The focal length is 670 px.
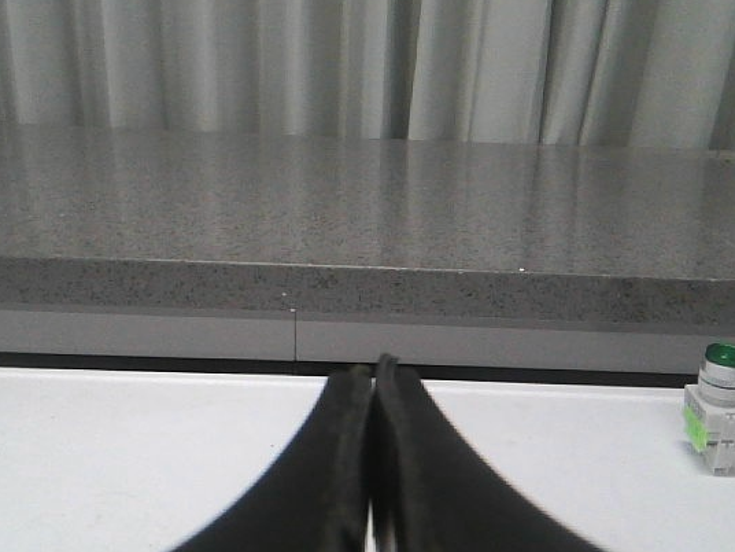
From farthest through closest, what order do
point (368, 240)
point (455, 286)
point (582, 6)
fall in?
point (582, 6) → point (368, 240) → point (455, 286)

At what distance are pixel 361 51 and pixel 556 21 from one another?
12.20 inches

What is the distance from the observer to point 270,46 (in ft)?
3.539

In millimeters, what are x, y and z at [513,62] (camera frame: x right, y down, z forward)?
(231, -337, 1056)

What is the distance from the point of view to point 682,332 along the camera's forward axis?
21.02 inches

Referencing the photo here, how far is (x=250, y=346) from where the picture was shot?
55.3 centimetres

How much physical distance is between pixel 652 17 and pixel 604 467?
0.890 meters

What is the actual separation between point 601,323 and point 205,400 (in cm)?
30.9

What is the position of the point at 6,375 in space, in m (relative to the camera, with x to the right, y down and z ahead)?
(-0.284, 0.078, 0.536)

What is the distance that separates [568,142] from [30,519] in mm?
957

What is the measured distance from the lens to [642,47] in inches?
43.31

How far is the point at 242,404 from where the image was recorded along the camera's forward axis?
50.5 centimetres

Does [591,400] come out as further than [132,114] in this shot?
No

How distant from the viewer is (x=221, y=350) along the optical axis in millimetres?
554

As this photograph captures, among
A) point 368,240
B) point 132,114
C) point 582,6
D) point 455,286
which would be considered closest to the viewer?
point 455,286

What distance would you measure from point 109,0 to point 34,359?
0.695 meters

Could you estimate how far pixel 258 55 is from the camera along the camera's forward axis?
1098 mm

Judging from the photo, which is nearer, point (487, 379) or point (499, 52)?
point (487, 379)

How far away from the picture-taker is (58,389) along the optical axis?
1.707ft

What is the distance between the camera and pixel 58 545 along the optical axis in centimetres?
36.9

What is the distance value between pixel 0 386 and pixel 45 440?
9.4cm

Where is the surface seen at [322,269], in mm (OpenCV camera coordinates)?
(-34, -5, 513)
